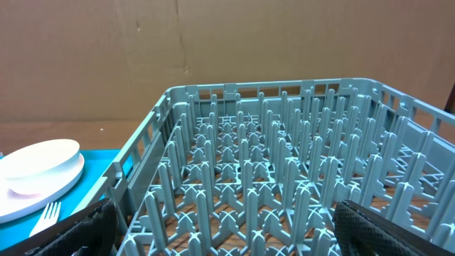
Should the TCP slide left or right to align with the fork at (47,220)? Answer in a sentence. To bring the tool in line with the fork at (47,220), nudge it left.
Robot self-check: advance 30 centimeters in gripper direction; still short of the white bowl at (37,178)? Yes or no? No.
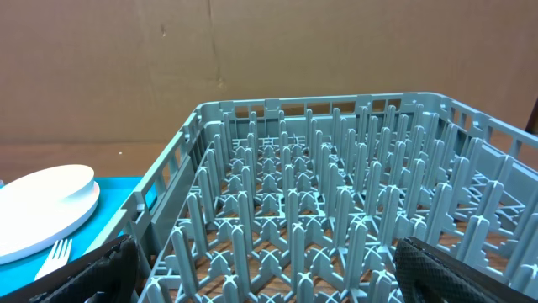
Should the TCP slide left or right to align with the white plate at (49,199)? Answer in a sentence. To bring the tool in line with the white plate at (49,199), nudge it left.
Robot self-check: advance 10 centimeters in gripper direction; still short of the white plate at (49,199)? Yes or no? Yes.
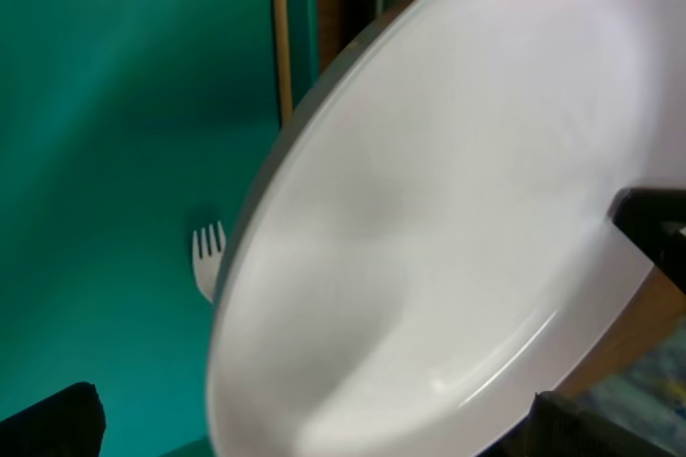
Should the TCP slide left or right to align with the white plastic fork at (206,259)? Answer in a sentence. To bring the tool in line with the white plastic fork at (206,259), nudge it left.
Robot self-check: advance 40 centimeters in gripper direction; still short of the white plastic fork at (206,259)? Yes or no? No.
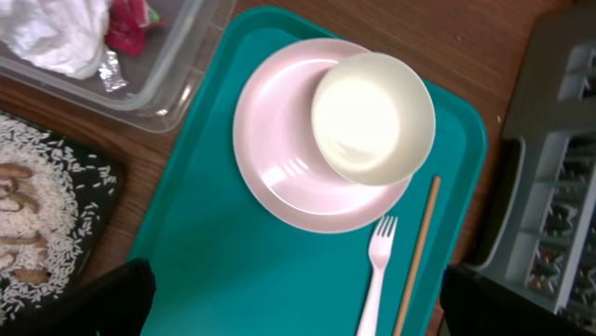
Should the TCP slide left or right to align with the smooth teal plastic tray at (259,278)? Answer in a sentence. To bring the tool in line with the smooth teal plastic tray at (259,278), nudge it left.
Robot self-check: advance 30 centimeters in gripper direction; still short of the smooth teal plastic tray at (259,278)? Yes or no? No.
